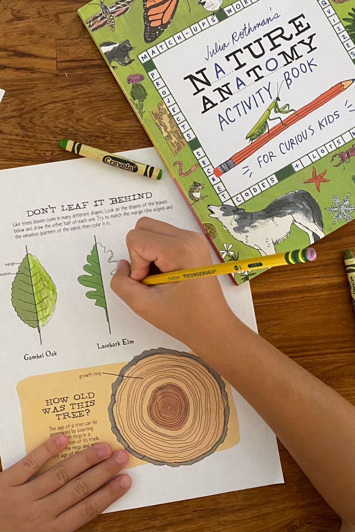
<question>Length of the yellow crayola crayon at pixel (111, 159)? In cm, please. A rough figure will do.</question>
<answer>9 cm</answer>
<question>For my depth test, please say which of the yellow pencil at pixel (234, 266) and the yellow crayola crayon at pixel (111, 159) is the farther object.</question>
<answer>The yellow crayola crayon</answer>
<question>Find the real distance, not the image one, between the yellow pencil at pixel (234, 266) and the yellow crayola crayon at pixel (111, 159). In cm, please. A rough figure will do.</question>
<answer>17 cm</answer>
